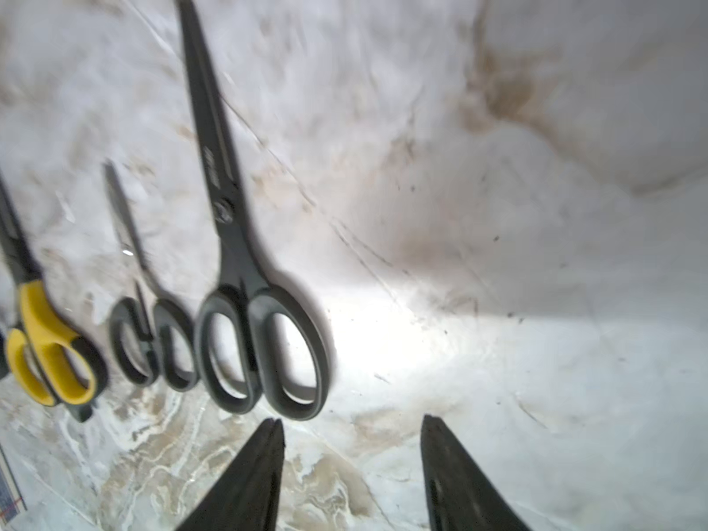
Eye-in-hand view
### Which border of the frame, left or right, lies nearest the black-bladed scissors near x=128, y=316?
left

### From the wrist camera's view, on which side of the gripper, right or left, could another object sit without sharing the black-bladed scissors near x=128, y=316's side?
right

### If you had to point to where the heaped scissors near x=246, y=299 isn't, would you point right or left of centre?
right

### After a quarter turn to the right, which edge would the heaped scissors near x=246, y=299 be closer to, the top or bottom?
top

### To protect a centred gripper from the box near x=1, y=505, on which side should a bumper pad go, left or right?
left

